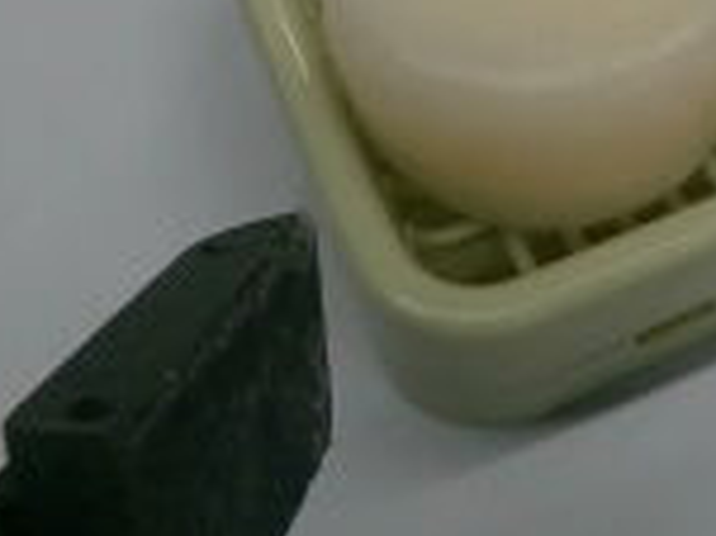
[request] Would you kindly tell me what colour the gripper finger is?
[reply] The gripper finger is a very dark, blackish colour.
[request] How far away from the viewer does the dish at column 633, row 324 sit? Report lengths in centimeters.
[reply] ~15 centimetres
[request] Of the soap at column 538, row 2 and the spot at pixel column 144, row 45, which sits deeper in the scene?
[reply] the spot at pixel column 144, row 45
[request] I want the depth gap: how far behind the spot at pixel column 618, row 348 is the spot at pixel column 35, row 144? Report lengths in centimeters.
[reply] ~6 centimetres
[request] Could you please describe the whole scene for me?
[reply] A rounded, pale bar that looks like soap rests in a light green dish with a slatted base. The dish sits on a plain, pale surface, and a dark gripper finger reaches in from the lower left.
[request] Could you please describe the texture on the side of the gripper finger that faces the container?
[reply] That side looks rough and scuffed, with small pale specks.
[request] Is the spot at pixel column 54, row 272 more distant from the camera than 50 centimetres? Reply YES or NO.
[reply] NO
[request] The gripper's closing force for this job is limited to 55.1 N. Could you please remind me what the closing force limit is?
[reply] The closing force limit is 55.1 N.
